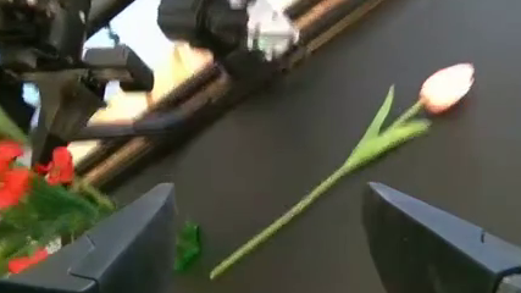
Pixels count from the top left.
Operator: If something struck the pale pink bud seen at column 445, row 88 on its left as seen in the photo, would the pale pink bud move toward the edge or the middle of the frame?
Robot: the edge
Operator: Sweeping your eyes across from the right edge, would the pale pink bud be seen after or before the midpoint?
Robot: before
